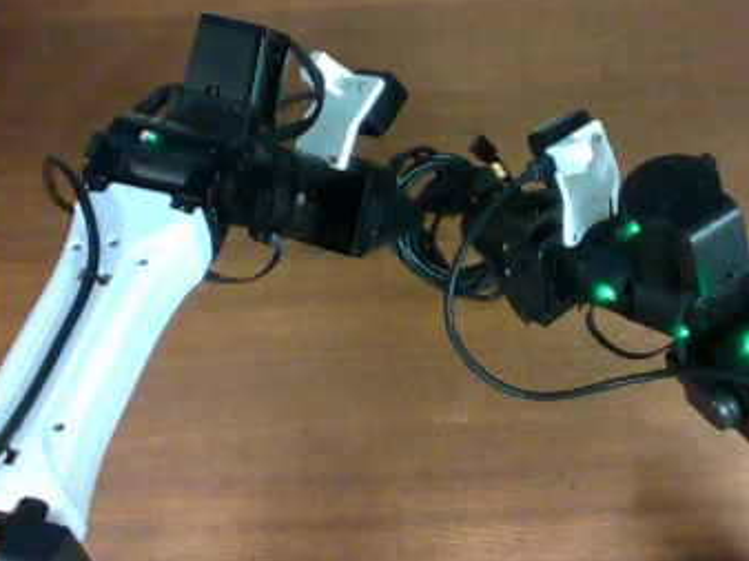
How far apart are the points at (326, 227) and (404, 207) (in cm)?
8.6
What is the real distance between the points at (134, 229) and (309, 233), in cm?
18.4
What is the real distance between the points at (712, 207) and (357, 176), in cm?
23.5
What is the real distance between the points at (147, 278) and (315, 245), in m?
0.21
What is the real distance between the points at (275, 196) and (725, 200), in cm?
27.4
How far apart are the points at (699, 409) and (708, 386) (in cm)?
2.4
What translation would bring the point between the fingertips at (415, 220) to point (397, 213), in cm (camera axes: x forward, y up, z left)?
-0.7, 0.5, 1.3
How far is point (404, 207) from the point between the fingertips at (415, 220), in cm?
2.6
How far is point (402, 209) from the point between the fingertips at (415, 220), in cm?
2.6
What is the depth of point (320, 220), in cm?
67.3
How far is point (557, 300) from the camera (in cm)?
68.9
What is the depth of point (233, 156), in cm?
56.0
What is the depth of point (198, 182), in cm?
52.8
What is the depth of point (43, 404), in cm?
44.7
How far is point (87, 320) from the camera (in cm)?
47.4
